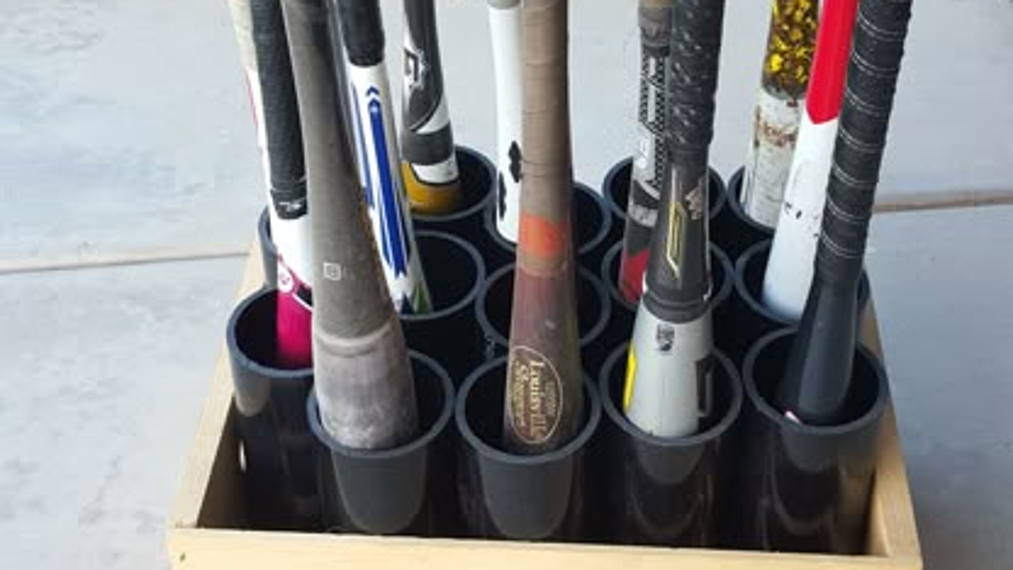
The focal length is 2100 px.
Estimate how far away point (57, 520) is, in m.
1.669
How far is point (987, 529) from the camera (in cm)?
166.6
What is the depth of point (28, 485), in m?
1.702
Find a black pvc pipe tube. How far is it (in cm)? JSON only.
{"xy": [271, 420], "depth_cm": 139.4}
